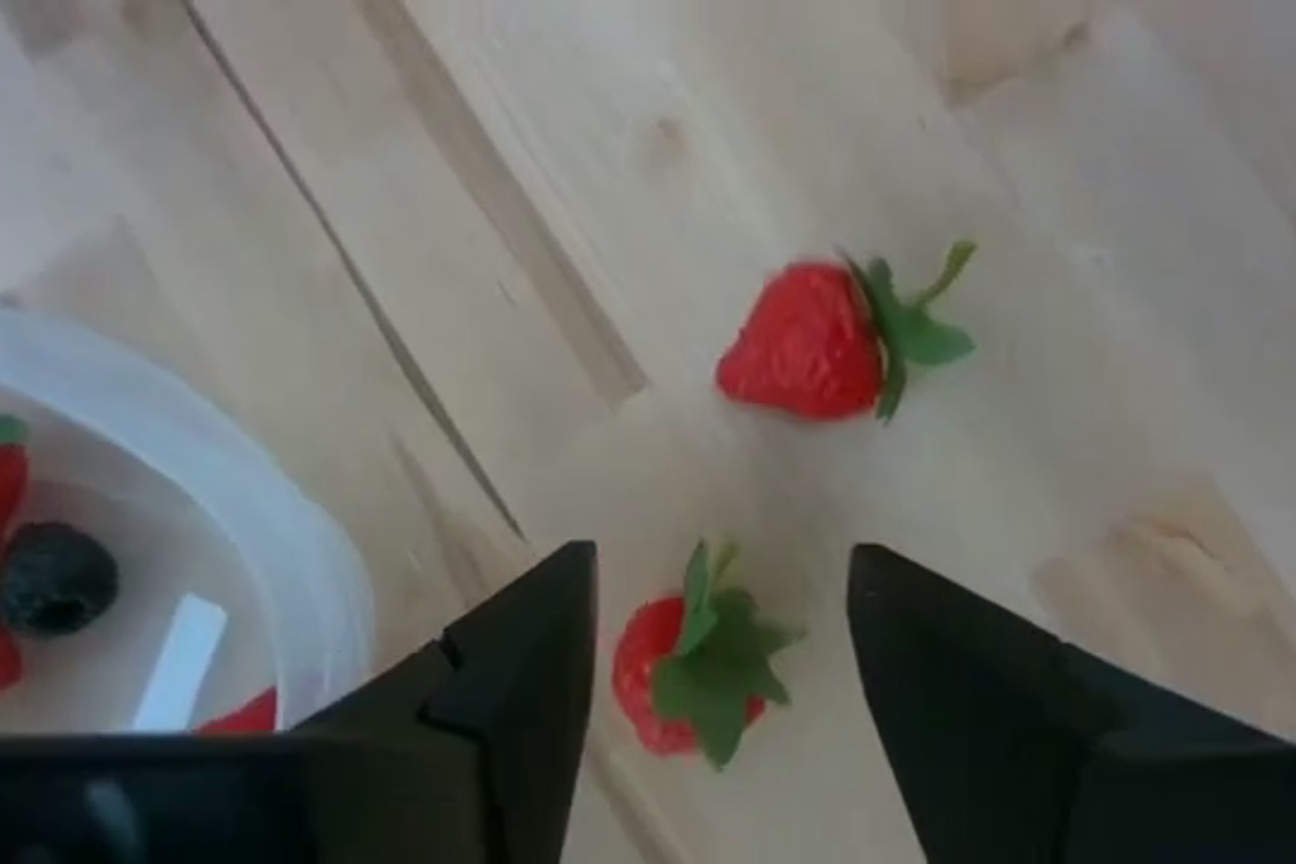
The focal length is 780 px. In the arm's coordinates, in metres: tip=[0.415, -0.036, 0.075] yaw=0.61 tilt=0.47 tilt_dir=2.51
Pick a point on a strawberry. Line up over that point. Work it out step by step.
Strawberry: pixel (697, 680)
Going straight down, the gripper lands at: (749, 552)
Offset right in the picture ≈ -0.009 m
Offset up in the picture ≈ -0.021 m
Picture right, in the arm's axes = (cos(yaw), sin(yaw)) = (cos(0.61), sin(0.61)) = (0.820, 0.573)
Picture up, in the arm's axes = (-sin(yaw), cos(yaw)) = (-0.573, 0.820)
Move = offset right * picture right + offset up * picture up = -0.009 * (0.820, 0.573) + (-0.021) * (-0.573, 0.820) = (0.005, -0.022) m
Target = tip + move = (0.415, -0.036) + (0.005, -0.022) = (0.420, -0.058) m
Distance to move = sqrt(0.005^2 + (-0.022)^2) = 0.023 m
Lined up before the move (within 0.02 m)? 0.023 >= 0.02, so no
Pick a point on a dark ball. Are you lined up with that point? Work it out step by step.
Dark ball: pixel (56, 577)
Going straight down, the gripper lands at: (749, 552)
Offset right in the picture ≈ -0.148 m
Offset up in the picture ≈ -0.005 m
Picture right, in the arm's axes = (cos(yaw), sin(yaw)) = (cos(0.61), sin(0.61)) = (0.820, 0.573)
Picture up, in the arm's axes = (-sin(yaw), cos(yaw)) = (-0.573, 0.820)
Move = offset right * picture right + offset up * picture up = -0.148 * (0.820, 0.573) + (-0.005) * (-0.573, 0.820) = (-0.118, -0.089) m
Target = tip + move = (0.415, -0.036) + (-0.118, -0.089) = (0.297, -0.125) m
Distance to move = sqrt((-0.118)^2 + (-0.089)^2) = 0.148 m
Lined up (within 0.02 m)? 0.148 >= 0.02, so no
